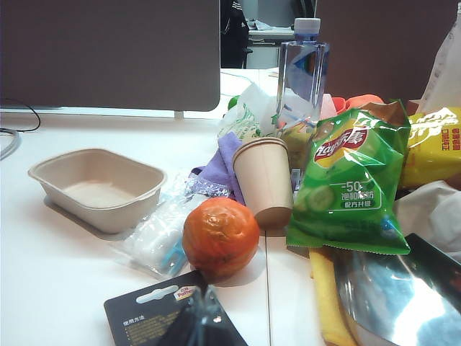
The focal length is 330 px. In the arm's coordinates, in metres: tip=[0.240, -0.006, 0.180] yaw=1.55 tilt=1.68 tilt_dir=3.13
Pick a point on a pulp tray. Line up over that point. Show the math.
Pulp tray: at (97, 189)
Spot straight below the gripper: below the image
Gap right in the image ≈ -0.193 m
Gap up in the image ≈ 0.357 m
Image right, in the arm's axes = (cos(yaw), sin(yaw)) = (cos(1.55), sin(1.55)) = (0.021, 1.000)
Image up, in the arm's axes = (-sin(yaw), cos(yaw)) = (-1.000, 0.021)
Move = gap right × image right + gap up × image up = -0.193 × (0.021, 1.000) + 0.357 × (-1.000, 0.021) = (-0.361, -0.186) m
Target = tip + move = (0.240, -0.006) + (-0.361, -0.186) = (-0.121, -0.192) m
Distance to move = √((-0.361)² + (-0.186)²) = 0.406 m
Lined up already (within 0.02 m)? 0.406 ≥ 0.02, so no
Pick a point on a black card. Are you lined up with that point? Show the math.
Black card: at (143, 317)
Spot straight below the gripper: below the image
Gap right in the image ≈ -0.065 m
Gap up in the image ≈ 0.131 m
Image right, in the arm's axes = (cos(yaw), sin(yaw)) = (cos(1.55), sin(1.55)) = (0.021, 1.000)
Image up, in the arm's axes = (-sin(yaw), cos(yaw)) = (-1.000, 0.021)
Move = gap right × image right + gap up × image up = -0.065 × (0.021, 1.000) + 0.131 × (-1.000, 0.021) = (-0.132, -0.062) m
Target = tip + move = (0.240, -0.006) + (-0.132, -0.062) = (0.108, -0.068) m
Distance to move = √((-0.132)² + (-0.062)²) = 0.146 m
Lined up (within 0.02 m)? 0.146 ≥ 0.02, so no
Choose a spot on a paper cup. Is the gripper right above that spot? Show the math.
Paper cup: at (263, 180)
Spot straight below the gripper: below the image
Gap right in the image ≈ 0.040 m
Gap up in the image ≈ 0.282 m
Image right, in the arm's axes = (cos(yaw), sin(yaw)) = (cos(1.55), sin(1.55)) = (0.021, 1.000)
Image up, in the arm's axes = (-sin(yaw), cos(yaw)) = (-1.000, 0.021)
Move = gap right × image right + gap up × image up = 0.040 × (0.021, 1.000) + 0.282 × (-1.000, 0.021) = (-0.281, 0.046) m
Target = tip + move = (0.240, -0.006) + (-0.281, 0.046) = (-0.041, 0.040) m
Distance to move = √((-0.281)² + 0.046²) = 0.285 m
Lined up (within 0.02 m)? 0.285 ≥ 0.02, so no
